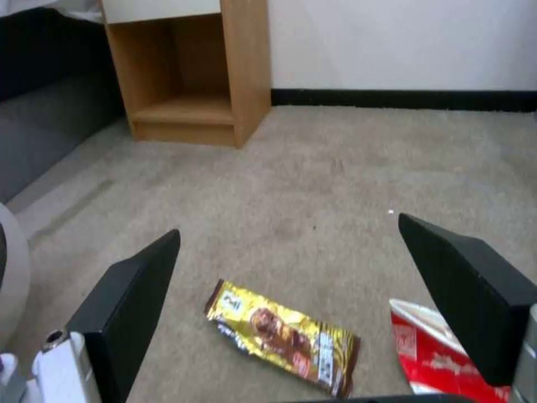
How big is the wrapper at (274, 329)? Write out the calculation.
Physical span ≈ 20.2 cm
Opposite edges: (210, 297), (352, 369)
Span in the image = √((352 − 210)² + (369 − 297)²) = 159 px
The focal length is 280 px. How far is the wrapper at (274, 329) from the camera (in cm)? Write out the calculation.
Depth = focal length × physical span ÷ span in the image = 280 × 20.2 ÷ 159 = 35.6 cm
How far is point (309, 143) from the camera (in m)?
0.793
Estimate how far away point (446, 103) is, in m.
0.878
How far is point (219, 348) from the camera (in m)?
0.364
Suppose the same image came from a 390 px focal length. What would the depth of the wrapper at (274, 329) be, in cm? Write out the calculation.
Depth = focal length × physical span ÷ span in the image = 390 × 20.2 ÷ 159 = 49.5 cm
